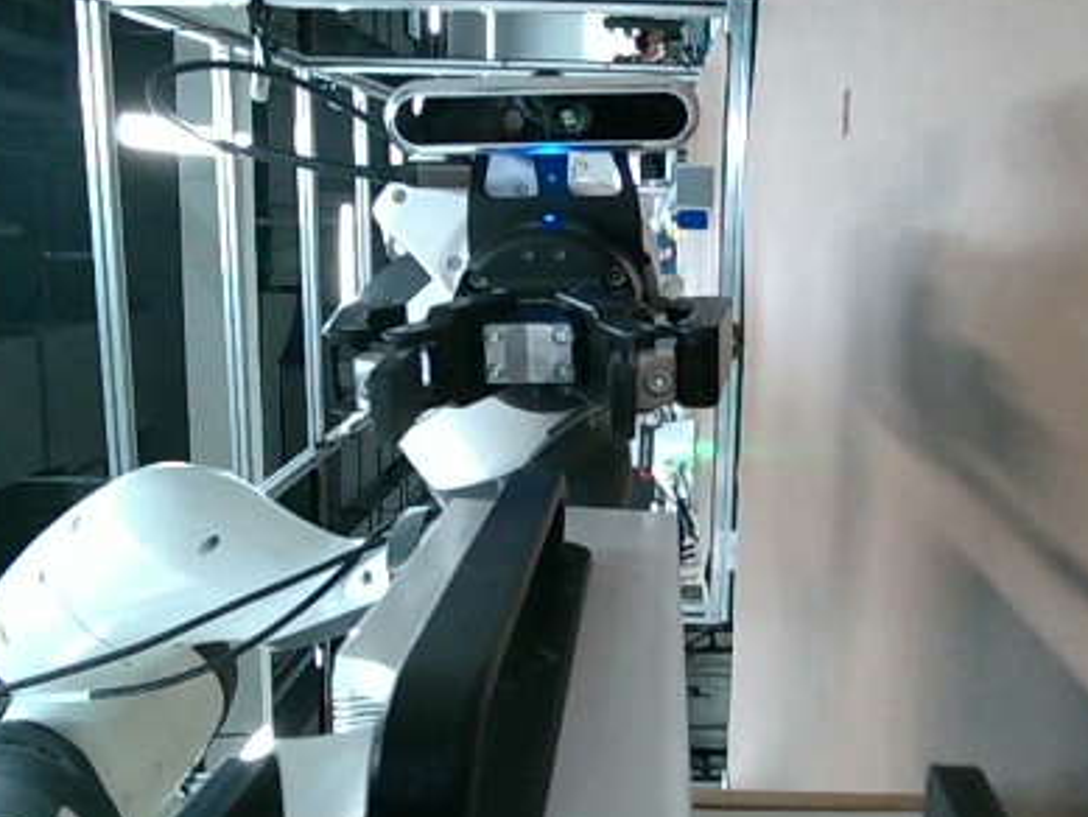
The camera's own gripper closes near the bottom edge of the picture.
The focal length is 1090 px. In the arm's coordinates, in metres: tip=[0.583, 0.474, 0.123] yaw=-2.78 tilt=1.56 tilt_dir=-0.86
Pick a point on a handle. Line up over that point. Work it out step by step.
Handle: at (454, 754)
Going straight down, the gripper lands at: (612, 784)
Offset right in the picture ≈ 0.006 m (measured parallel to the ground, though from here the point appears left of the landing spot)
Offset up in the picture ≈ 0.000 m
Picture right, in the arm's axes = (cos(yaw), sin(yaw)) = (cos(-2.78), sin(-2.78)) = (-0.935, -0.354)
Picture up, in the arm's axes = (-sin(yaw), cos(yaw)) = (0.354, -0.935)
Move = offset right × picture right + offset up × picture up = 0.006 × (-0.935, -0.354) + 0.000 × (0.354, -0.935) = (-0.006, -0.002) m
New position = tip + move = (0.583, 0.474) + (-0.006, -0.002) = (0.577, 0.472) m
Distance to move = √((-0.006)² + (-0.002)²) = 0.006 m
Already lined up (within 0.02 m)? 0.006 < 0.02, so yes
